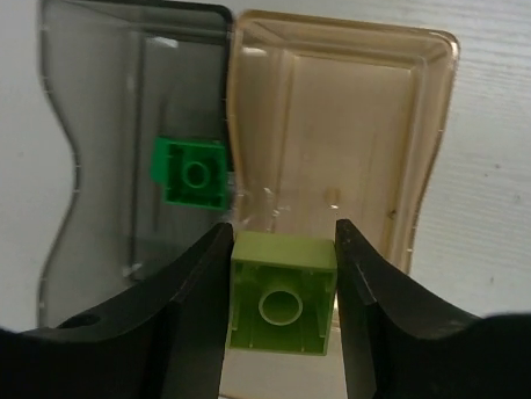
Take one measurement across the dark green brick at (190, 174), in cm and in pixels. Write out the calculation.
Real size ≈ 3.3 cm
Opposite edges: (188, 205), (193, 139)
Size in pixels = √((193 − 188)² + (205 − 139)²) = 66 px
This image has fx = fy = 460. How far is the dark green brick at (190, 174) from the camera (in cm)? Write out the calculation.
Depth = focal length × real size ÷ size in pixels = 460 × 3.3 ÷ 66 = 23.0 cm
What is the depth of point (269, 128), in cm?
23.2
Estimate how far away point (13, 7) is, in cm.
25.0
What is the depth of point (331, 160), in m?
0.24
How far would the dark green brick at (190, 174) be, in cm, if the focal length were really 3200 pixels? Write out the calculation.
Depth = focal length × real size ÷ size in pixels = 3200 × 3.3 ÷ 66 = 160.0 cm
